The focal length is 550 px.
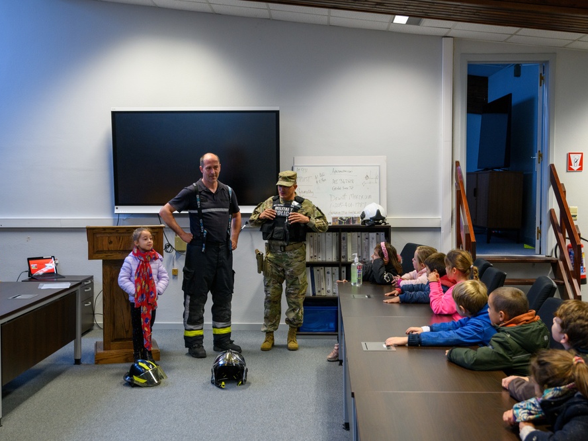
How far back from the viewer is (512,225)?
742cm

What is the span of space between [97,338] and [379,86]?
396 cm

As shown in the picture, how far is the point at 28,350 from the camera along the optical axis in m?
3.86

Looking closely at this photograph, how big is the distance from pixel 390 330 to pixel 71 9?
498cm

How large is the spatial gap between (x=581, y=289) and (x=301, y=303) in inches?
117

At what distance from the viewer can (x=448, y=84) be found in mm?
5763

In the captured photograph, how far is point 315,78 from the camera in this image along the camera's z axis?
587 centimetres

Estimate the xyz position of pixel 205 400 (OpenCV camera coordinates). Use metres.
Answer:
(-0.62, 1.26, 3.82)

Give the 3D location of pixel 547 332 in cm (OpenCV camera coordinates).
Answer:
(112, 49, 243)

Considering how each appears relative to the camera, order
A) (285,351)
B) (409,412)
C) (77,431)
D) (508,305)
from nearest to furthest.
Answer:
(409,412), (508,305), (77,431), (285,351)

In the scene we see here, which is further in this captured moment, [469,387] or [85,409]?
[85,409]

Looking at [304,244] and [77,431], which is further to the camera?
[304,244]

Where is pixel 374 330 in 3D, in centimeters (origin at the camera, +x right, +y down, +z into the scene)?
(45, 61, 307)

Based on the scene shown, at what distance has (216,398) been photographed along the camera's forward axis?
387cm

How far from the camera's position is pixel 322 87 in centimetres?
588

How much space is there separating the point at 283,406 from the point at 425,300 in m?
1.23

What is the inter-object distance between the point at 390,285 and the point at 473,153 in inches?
213

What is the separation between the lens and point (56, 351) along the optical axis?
4609 millimetres

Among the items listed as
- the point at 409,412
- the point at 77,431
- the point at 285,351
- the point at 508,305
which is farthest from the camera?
the point at 285,351

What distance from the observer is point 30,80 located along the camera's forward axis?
5.92 metres

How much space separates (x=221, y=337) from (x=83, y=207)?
227cm

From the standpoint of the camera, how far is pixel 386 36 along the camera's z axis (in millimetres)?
5834
